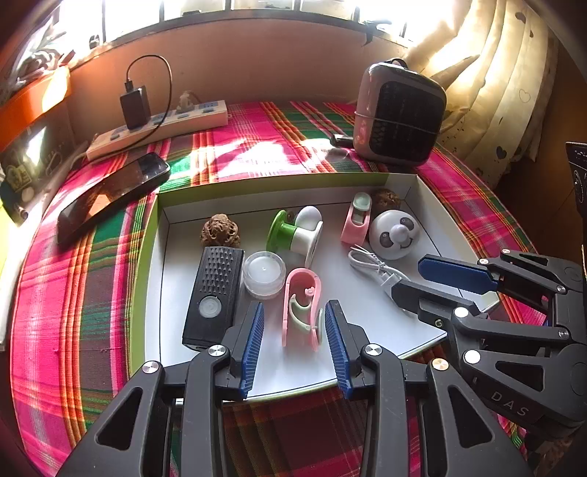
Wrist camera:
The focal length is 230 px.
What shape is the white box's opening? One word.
rectangular

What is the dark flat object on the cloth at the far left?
a phone

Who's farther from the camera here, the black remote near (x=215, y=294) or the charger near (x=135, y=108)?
The farther one is the charger.

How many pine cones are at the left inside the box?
one

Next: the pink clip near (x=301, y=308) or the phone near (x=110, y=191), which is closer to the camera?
Closer: the pink clip

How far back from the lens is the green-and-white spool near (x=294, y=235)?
Roughly 0.147 meters from the viewpoint.

